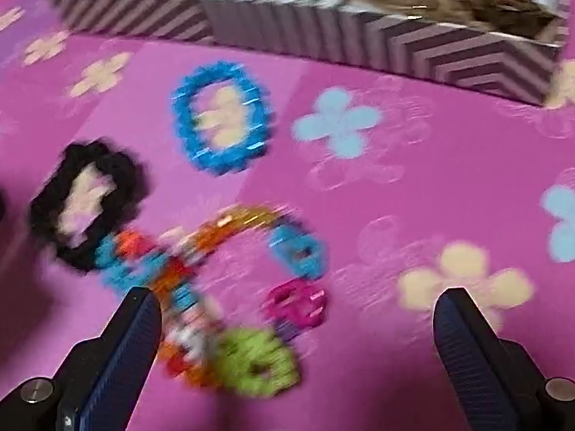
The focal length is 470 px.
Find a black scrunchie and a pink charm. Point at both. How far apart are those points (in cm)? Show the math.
Black scrunchie: at (120, 204), depth ~ 19.3 cm
Pink charm: at (300, 302), depth ~ 15.9 cm
Offset in the image plane ~ 8.4 cm
Depth offset = 19.3 - 15.9 = 3.4 cm
Straight-line distance = sqrt(offset in the image plane**2 + depth offset**2) = sqrt(8.4**2 + 3.4**2) = 9.1 cm
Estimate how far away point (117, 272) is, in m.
0.18
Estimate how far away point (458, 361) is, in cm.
9.6
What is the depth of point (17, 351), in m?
0.17
